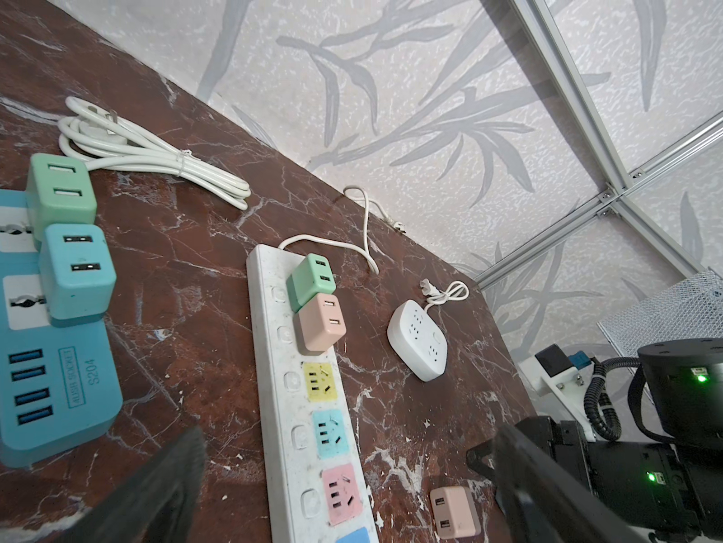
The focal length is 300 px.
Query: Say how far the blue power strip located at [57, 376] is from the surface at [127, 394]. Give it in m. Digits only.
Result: 0.050
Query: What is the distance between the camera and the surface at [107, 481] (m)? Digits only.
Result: 0.177
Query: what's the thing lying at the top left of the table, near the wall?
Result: It's a bundled-up white power cable.
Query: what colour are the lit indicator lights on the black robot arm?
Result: Bright green
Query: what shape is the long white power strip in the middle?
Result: Long, narrow rectangular bar
